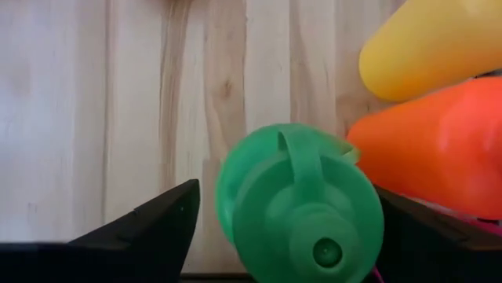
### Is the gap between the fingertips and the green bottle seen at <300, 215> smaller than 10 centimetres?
Yes.

